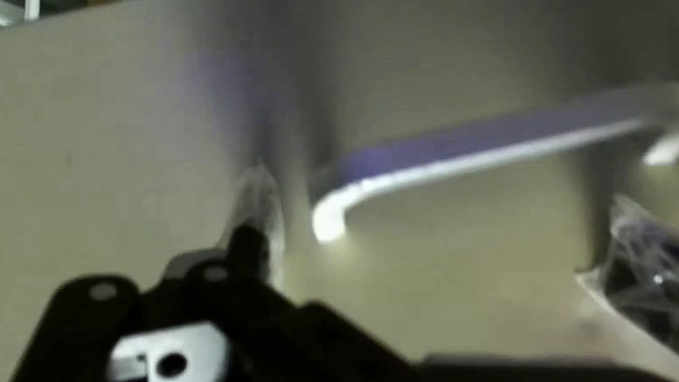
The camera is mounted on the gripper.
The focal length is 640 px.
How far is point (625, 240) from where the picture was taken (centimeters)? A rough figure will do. 16 cm.
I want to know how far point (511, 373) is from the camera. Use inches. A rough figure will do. 4 in.
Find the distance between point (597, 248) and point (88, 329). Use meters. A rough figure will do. 0.13 m.
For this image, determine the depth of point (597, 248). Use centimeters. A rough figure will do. 17 cm.
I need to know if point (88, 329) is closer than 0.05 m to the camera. No.
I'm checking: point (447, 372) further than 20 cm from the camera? No.
